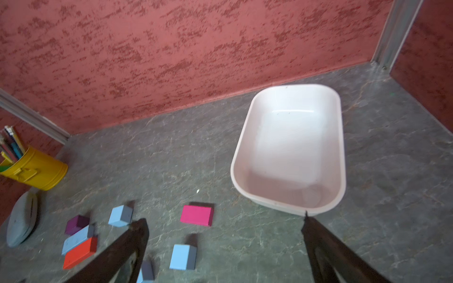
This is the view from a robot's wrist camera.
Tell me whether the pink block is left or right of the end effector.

left

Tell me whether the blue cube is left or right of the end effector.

left

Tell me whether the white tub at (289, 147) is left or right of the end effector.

right

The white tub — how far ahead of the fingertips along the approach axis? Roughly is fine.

~9 inches

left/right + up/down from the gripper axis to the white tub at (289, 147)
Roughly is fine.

5 inches right and 3 inches down

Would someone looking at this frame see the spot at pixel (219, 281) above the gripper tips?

no

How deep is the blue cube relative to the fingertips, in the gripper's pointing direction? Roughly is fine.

~3 inches

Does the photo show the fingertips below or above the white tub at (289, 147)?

below

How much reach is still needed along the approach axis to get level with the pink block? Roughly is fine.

~6 inches

